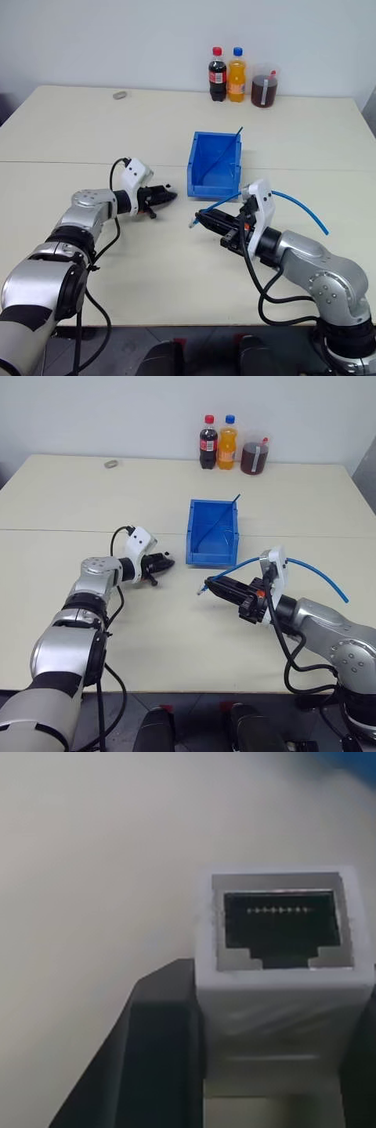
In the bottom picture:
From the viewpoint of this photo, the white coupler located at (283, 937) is 78 millimetres away.
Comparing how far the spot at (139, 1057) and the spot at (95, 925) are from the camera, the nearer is the spot at (139, 1057).
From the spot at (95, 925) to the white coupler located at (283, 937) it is 51 millimetres.
